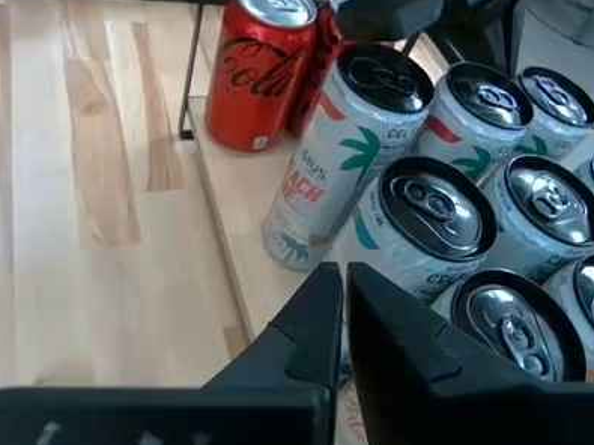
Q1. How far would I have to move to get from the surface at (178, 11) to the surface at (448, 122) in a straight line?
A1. About 42.6 cm apart.

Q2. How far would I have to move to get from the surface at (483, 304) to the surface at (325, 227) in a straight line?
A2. About 14.7 cm apart.

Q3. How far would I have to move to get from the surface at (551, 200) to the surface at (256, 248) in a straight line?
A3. About 19.7 cm apart.

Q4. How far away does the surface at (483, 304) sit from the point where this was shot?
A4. 18.2 cm, roughly.

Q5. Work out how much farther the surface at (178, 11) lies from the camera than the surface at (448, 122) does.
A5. The surface at (178, 11) is farther by 30.6 cm.

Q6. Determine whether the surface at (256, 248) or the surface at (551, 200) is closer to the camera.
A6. The closer one is the surface at (551, 200).

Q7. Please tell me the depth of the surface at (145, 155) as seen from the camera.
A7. It's 42.9 cm away.

